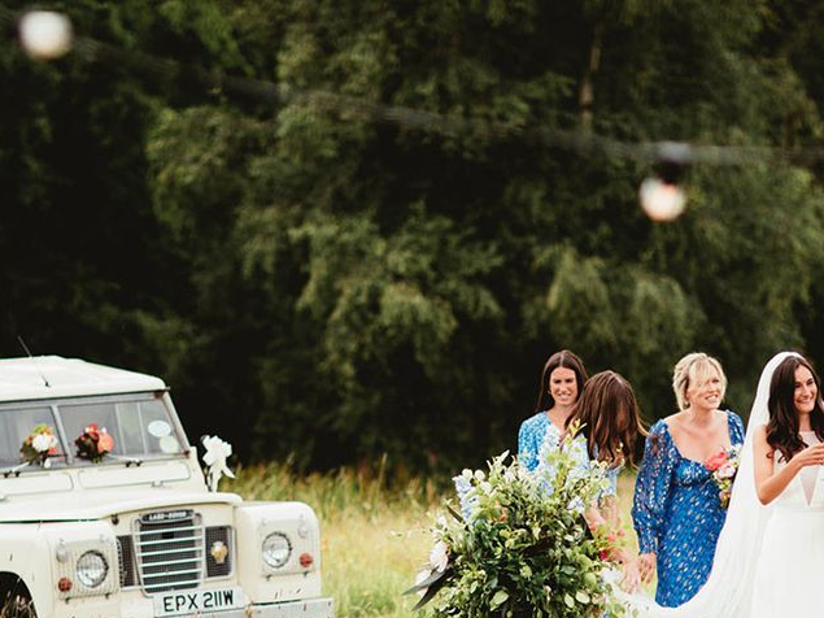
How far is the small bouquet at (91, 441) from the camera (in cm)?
2038.3
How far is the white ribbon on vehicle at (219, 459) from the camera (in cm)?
2080.9
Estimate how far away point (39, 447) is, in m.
20.060
